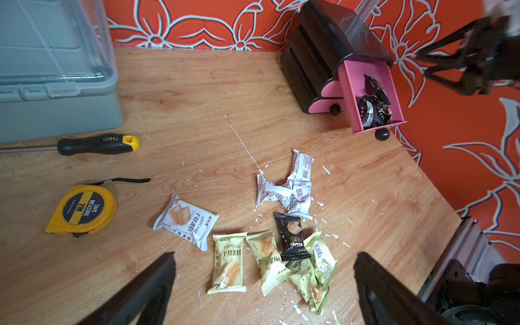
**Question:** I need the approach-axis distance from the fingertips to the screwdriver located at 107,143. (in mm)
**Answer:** 197 mm

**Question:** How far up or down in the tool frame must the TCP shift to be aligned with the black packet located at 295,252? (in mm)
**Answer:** 182 mm down

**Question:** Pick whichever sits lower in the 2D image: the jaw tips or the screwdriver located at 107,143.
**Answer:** the jaw tips

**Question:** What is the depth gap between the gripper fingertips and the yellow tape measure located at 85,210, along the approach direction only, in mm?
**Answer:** 120 mm

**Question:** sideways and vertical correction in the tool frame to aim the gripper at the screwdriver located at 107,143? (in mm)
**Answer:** 239 mm left and 22 mm down

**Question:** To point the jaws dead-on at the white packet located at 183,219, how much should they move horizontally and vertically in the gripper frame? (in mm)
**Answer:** 119 mm left and 114 mm down

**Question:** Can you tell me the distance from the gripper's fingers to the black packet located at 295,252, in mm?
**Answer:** 238 mm

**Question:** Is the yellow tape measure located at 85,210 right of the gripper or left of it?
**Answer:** left

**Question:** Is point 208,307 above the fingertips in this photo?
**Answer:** no

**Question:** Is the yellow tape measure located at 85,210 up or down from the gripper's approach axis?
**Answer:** down

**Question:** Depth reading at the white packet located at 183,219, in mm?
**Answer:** 274 mm

